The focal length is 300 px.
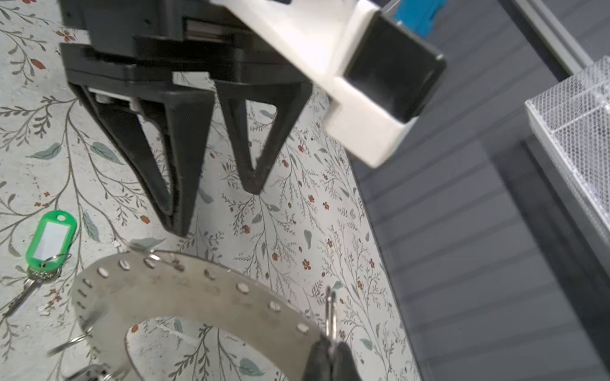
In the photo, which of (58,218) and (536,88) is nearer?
(58,218)

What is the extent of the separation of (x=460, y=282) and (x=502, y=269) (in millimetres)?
78

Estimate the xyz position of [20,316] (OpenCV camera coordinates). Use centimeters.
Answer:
(-19.2, 8.0, 22.5)

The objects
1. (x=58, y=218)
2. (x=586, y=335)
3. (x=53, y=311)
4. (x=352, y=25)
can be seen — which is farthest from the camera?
(x=586, y=335)

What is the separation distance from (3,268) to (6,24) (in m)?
0.22

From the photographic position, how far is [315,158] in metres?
0.62

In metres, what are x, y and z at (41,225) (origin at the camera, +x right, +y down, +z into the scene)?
(-0.203, 0.025, 0.255)

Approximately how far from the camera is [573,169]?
36.7cm

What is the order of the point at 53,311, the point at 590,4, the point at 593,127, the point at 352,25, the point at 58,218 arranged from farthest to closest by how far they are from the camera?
the point at 590,4 > the point at 593,127 > the point at 58,218 > the point at 53,311 > the point at 352,25

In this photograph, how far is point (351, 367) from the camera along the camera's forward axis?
0.262ft

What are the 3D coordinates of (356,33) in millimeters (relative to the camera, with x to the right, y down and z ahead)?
(18, -52, 104)

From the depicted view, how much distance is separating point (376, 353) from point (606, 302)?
348 mm

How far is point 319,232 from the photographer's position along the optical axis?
0.51 metres

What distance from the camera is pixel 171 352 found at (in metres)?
0.28

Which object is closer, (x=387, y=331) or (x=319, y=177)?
(x=387, y=331)

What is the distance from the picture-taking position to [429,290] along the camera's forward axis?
59.1cm

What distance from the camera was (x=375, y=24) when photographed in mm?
100

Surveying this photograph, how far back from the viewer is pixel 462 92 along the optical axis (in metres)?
0.62

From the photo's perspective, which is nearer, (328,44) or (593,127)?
(328,44)

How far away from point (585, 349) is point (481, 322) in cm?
14.3

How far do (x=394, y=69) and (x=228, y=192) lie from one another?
0.34 metres

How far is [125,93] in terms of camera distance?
121mm
